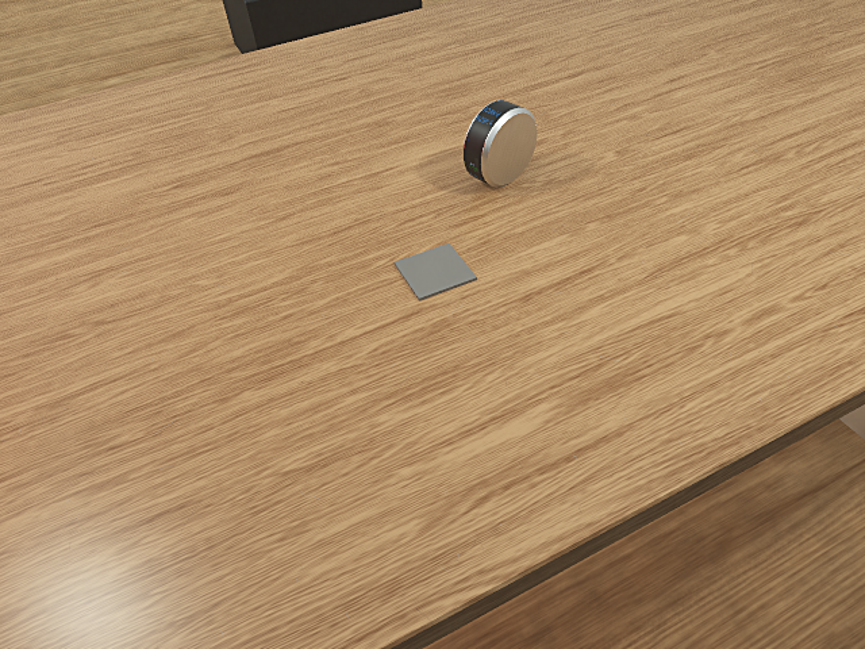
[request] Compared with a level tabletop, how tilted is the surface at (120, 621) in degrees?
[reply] 0 degrees.
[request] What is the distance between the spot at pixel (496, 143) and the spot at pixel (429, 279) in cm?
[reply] 16.4 centimetres.
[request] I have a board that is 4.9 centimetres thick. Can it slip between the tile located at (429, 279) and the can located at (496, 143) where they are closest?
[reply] Yes.
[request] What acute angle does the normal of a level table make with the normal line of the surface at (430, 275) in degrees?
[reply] 0 degrees.
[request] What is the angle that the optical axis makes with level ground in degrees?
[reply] 45 degrees.
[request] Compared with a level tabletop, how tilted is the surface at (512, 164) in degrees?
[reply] 90 degrees.
